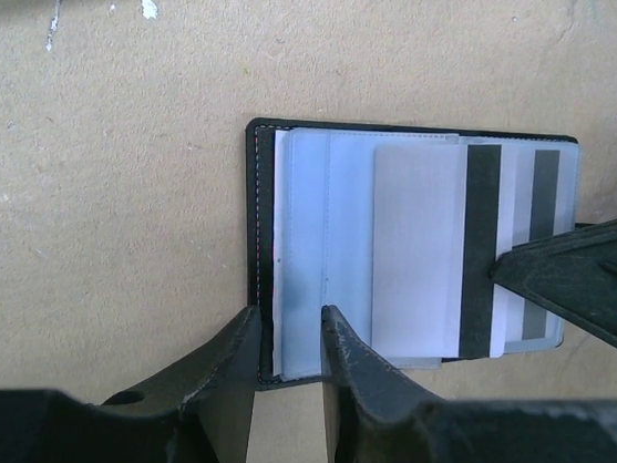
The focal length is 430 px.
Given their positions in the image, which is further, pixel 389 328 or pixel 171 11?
pixel 389 328

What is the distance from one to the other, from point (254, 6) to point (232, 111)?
38 millimetres

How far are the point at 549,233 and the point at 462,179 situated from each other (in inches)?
2.05

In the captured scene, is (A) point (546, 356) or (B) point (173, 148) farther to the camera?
(A) point (546, 356)

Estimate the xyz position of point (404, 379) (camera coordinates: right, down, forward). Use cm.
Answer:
(1.9, 2.9, 8.3)

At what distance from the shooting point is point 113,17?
141mm

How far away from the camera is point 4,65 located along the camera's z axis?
0.437ft

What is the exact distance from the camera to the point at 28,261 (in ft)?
0.460

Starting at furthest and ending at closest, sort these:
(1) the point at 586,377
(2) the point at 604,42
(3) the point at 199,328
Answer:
1. (1) the point at 586,377
2. (2) the point at 604,42
3. (3) the point at 199,328

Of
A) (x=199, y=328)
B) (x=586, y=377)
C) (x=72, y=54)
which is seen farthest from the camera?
(x=586, y=377)

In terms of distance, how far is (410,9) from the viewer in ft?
0.572

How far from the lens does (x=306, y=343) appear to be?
16.6cm

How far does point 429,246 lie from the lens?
6.75 inches

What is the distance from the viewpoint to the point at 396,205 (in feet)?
0.549

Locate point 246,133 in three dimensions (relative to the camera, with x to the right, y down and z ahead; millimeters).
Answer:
(-22, -35, 156)

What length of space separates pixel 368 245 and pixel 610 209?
14.7 cm

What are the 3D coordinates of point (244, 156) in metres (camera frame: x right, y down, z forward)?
(-0.024, -0.027, 0.159)

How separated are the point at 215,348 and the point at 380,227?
0.287ft

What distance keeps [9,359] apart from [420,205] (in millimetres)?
155

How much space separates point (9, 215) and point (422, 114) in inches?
6.15

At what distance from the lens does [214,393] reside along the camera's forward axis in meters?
0.076

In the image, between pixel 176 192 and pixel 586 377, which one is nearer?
pixel 176 192

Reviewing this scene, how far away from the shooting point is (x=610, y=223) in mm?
155
